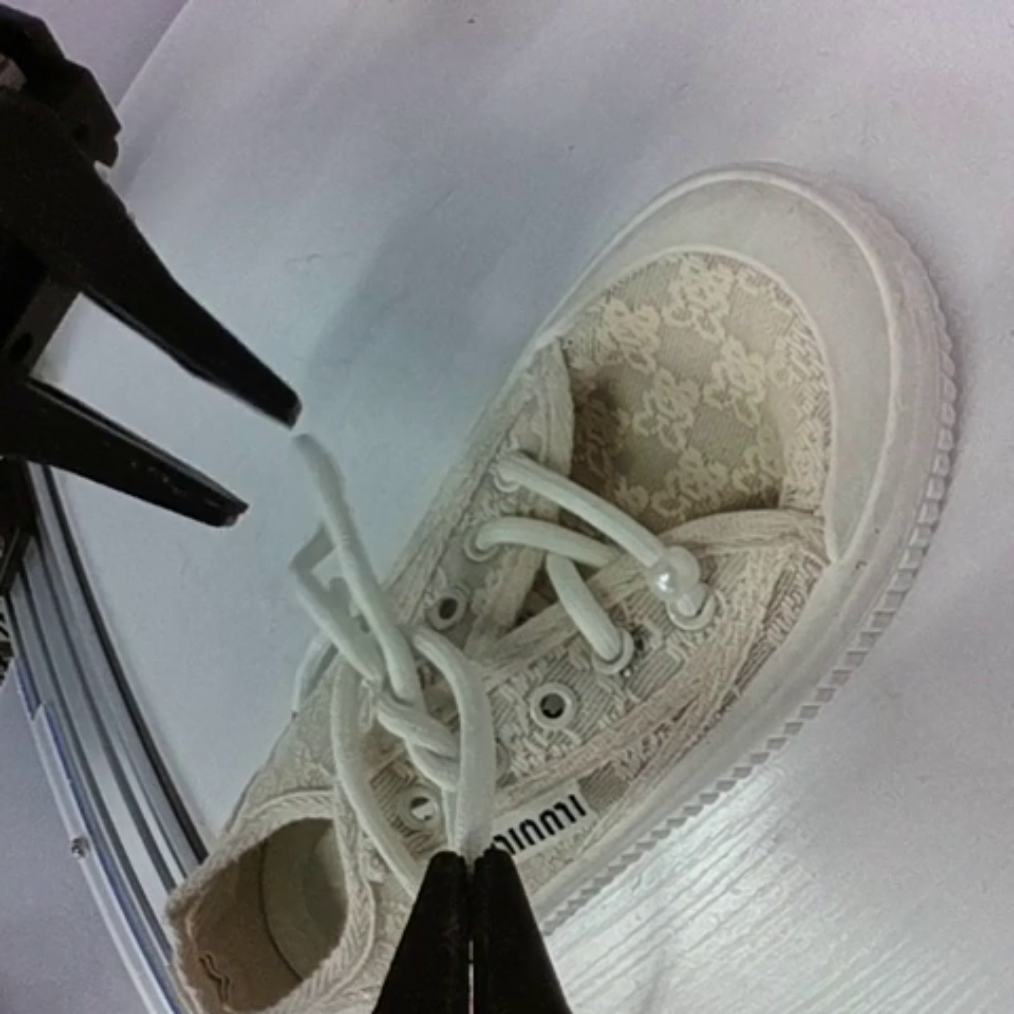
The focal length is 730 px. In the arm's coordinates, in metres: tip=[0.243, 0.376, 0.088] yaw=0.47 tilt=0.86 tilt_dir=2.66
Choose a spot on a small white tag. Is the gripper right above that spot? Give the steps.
Small white tag: at (558, 814)
Spot straight below the gripper: (607, 816)
Gap right in the image ≈ -0.007 m
Gap up in the image ≈ 0.001 m
Image right, in the arm's axes = (cos(yaw), sin(yaw)) = (cos(0.47), sin(0.47)) = (0.892, 0.453)
Image up, in the arm's axes = (-sin(yaw), cos(yaw)) = (-0.453, 0.892)
Move = gap right · image right + gap up · image up = -0.007 · (0.892, 0.453) + 0.001 · (-0.453, 0.892) = (-0.007, -0.002) m
Goal = tip + move = (0.243, 0.376) + (-0.007, -0.002) = (0.236, 0.374) m
Length of the move = √((-0.007)² + (-0.002)²) = 0.007 m
Lined up (within 0.02 m)? 0.007 < 0.02, so yes
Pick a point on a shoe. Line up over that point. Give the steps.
Shoe: at (674, 533)
Spot straight below the gripper: (607, 816)
Gap right in the image ≈ 0.015 m
Gap up in the image ≈ 0.052 m
Image right, in the arm's axes = (cos(yaw), sin(yaw)) = (cos(0.47), sin(0.47)) = (0.892, 0.453)
Image up, in the arm's axes = (-sin(yaw), cos(yaw)) = (-0.453, 0.892)
Move = gap right · image right + gap up · image up = 0.015 · (0.892, 0.453) + 0.052 · (-0.453, 0.892) = (-0.010, 0.053) m
Goal = tip + move = (0.243, 0.376) + (-0.010, 0.053) = (0.233, 0.429) m
Length of the move = √((-0.010)² + 0.053²) = 0.054 m
Lined up before moving (within 0.02 m)? 0.054 ≥ 0.02, so no
